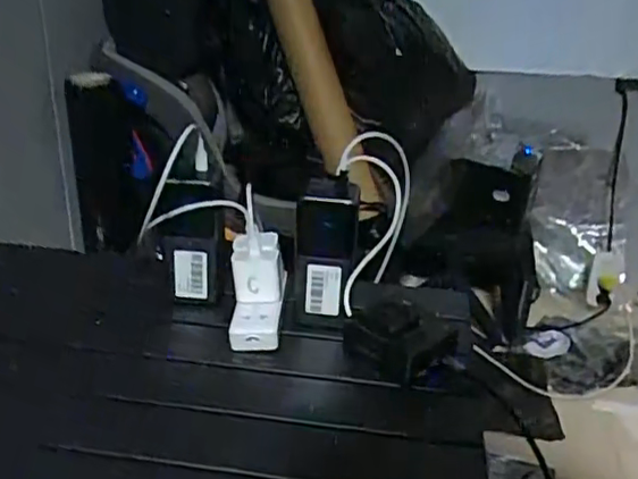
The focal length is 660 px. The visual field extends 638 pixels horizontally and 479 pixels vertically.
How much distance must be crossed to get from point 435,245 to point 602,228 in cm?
43.9

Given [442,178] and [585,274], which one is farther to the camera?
[585,274]

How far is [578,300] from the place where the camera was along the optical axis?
148.5cm

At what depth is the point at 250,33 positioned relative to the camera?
1.230m

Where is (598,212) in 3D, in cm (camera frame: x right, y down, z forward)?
(63.3, -6.0, 149.4)

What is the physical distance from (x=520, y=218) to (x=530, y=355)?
290mm

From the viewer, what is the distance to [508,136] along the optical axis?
1.321 metres

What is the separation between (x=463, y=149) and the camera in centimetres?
125.8

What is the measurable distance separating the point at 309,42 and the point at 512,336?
2.266 feet

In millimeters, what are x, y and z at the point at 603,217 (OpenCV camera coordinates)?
(647, -50, 1504)

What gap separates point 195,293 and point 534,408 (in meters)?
0.764

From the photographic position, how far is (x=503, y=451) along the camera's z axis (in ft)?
3.415

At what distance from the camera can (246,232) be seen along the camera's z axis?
24.04 inches

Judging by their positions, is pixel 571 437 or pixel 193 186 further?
pixel 571 437

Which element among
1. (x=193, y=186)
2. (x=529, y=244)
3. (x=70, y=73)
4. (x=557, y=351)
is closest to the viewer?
(x=193, y=186)

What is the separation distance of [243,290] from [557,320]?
0.984 m

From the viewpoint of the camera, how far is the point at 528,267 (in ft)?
4.858

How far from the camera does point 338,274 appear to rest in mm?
587

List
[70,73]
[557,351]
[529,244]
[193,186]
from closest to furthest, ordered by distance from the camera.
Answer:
[193,186]
[70,73]
[557,351]
[529,244]

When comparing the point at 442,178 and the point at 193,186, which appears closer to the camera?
the point at 193,186

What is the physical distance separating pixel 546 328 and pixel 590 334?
85 millimetres

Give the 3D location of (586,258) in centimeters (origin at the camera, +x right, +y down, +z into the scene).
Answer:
(60.6, 4.2, 149.9)

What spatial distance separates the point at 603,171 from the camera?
56.93 inches
